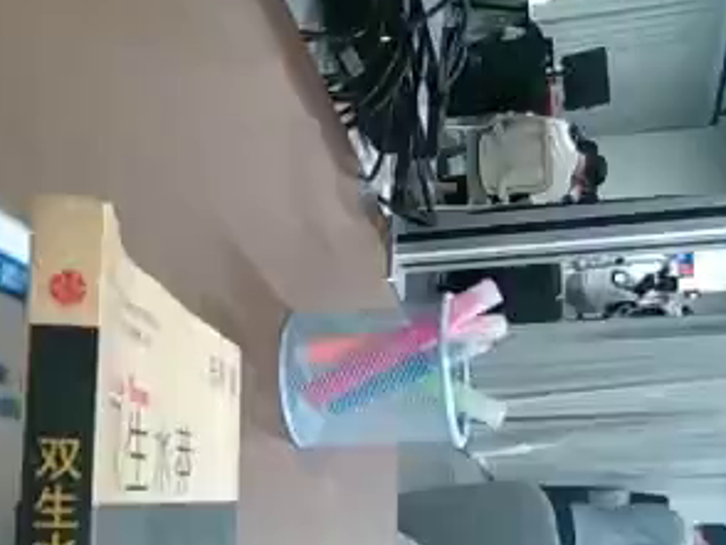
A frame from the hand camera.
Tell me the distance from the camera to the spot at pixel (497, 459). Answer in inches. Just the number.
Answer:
256.0
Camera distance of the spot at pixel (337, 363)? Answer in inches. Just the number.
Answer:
21.4
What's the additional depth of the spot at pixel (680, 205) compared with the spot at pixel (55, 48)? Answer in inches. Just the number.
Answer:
21.0
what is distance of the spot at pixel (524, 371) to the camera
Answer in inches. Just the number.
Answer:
224.1
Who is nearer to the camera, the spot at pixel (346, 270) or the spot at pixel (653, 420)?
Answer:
spot at pixel (346, 270)
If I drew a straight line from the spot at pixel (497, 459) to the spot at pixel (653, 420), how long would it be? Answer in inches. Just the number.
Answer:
43.6
